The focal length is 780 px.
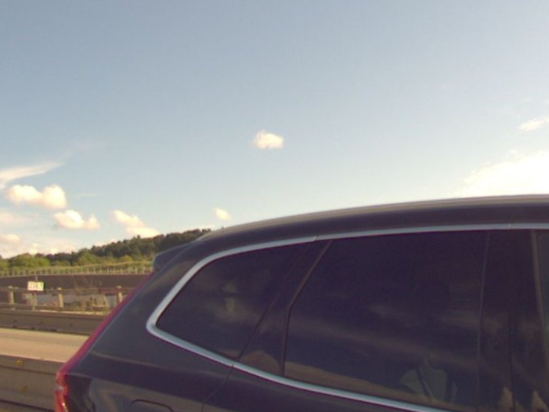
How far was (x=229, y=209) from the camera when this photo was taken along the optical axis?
8.46 ft

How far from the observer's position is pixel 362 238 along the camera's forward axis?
2.11m

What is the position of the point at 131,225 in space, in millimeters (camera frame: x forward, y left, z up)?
(2932, 529, -77)

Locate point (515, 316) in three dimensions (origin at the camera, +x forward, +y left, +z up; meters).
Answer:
(2.70, -0.85, -0.38)

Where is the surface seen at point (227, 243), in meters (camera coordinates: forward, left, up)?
(2.48, 0.15, -0.12)

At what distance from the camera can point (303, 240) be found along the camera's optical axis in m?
2.28

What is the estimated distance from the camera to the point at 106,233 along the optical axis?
9.68 feet

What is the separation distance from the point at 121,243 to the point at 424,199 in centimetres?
118

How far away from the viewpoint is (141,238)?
9.10 feet

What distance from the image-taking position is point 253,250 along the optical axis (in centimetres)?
237

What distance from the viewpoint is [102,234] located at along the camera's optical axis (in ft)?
10.2

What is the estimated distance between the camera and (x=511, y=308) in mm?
2587

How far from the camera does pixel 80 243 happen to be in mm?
3006

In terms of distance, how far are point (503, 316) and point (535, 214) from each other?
0.58 meters
